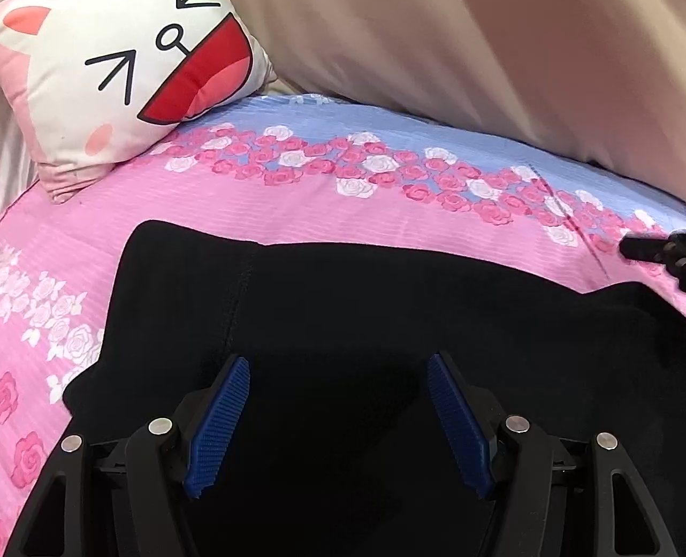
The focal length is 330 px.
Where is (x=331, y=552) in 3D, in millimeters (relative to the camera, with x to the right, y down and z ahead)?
(-4, 110, 99)

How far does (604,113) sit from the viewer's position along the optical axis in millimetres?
272

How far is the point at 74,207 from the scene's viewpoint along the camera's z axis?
0.276m

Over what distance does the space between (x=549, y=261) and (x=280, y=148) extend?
298 mm

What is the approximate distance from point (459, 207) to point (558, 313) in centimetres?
14.2

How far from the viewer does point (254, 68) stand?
0.405 m

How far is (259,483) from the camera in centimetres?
11.5

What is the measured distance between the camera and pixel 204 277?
15.6 centimetres

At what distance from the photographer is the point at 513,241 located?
25.0 centimetres

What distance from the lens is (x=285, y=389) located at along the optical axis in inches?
5.32

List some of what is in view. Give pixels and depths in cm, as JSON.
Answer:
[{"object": "pink floral bedsheet", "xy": [285, 195], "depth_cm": 28.3}, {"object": "beige padded backrest", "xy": [499, 23], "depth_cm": 25.8}]

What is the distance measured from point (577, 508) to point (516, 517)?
0.104 feet

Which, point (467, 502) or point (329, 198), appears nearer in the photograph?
point (467, 502)

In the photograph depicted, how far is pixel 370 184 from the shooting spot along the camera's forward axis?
0.977 feet

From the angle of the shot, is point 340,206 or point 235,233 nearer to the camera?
point 235,233

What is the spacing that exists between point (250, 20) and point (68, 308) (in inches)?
17.68

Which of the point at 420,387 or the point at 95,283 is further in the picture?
the point at 95,283

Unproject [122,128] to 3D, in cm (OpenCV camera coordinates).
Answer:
(-26.5, -18.0, 30.4)
